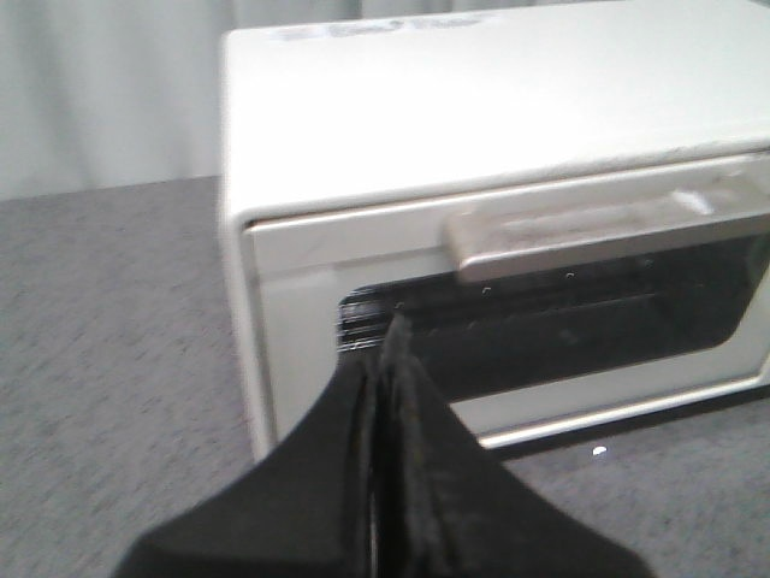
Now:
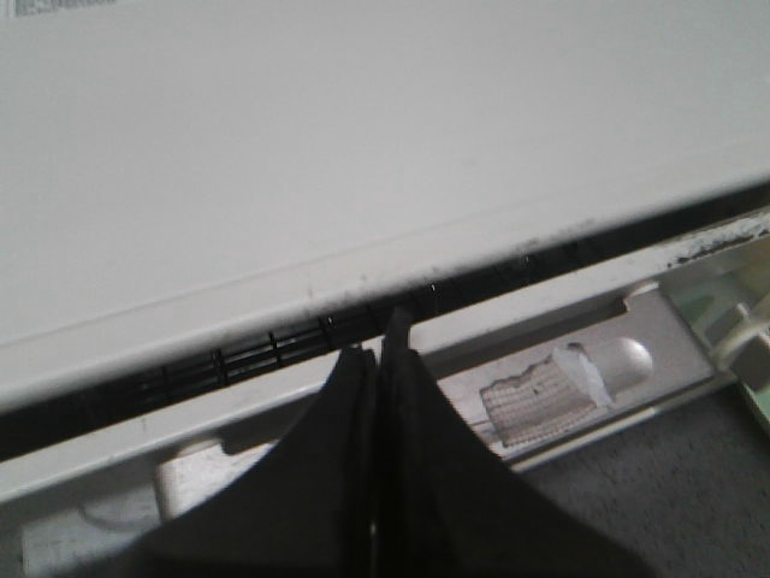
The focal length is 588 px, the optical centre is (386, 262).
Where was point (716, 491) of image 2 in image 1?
out of view
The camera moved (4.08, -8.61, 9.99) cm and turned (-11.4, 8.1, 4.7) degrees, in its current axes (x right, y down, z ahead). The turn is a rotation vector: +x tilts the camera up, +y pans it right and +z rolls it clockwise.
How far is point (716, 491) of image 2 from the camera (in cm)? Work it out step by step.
Same point in image 1: out of view, so can't triangulate
Estimated depth: about 28.7 cm
